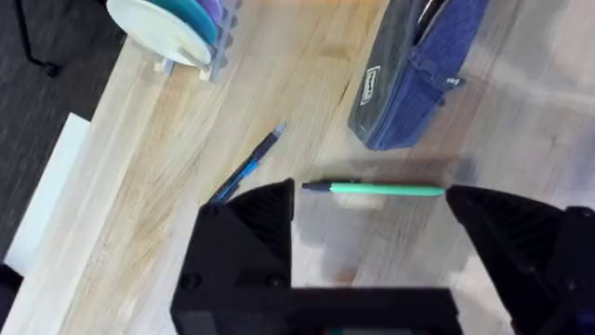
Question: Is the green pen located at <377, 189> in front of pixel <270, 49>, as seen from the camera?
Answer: yes

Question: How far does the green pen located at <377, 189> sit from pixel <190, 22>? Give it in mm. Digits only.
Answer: 268

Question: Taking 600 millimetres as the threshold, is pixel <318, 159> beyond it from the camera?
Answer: no

